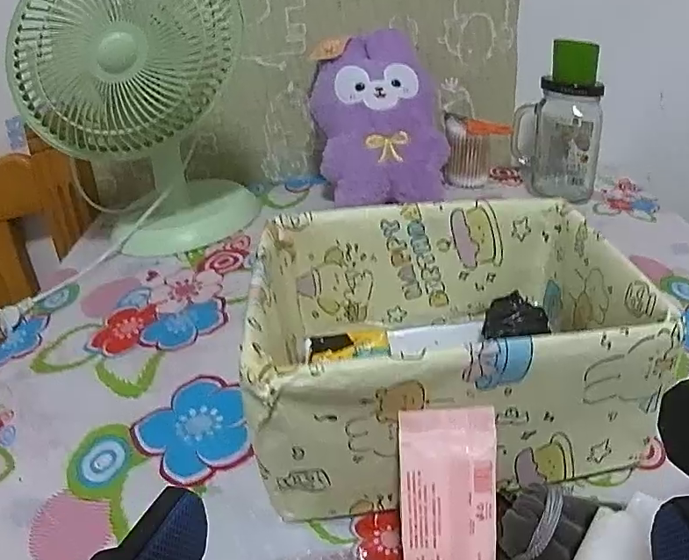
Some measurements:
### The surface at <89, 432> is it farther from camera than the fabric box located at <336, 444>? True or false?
True.

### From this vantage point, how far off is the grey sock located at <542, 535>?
I'd estimate 7.4 in.

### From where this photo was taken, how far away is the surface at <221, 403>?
It's about 13.0 in away.

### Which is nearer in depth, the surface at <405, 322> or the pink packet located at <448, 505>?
the pink packet located at <448, 505>

